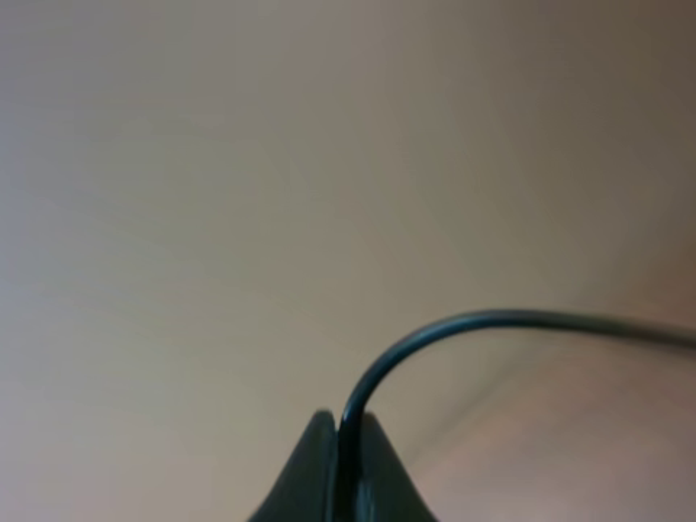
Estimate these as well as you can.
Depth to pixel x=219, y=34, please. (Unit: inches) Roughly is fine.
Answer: That's 16 inches.
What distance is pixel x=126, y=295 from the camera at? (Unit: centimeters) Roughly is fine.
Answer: Depth: 53 centimeters.
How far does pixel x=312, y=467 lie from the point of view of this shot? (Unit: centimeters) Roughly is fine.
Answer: Pixel x=312, y=467 sits about 7 centimeters away.
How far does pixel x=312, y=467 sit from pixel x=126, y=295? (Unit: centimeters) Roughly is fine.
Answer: Roughly 52 centimeters.
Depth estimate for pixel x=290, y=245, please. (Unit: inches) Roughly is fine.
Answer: 20 inches from the camera.
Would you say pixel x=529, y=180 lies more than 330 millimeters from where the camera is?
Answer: Yes
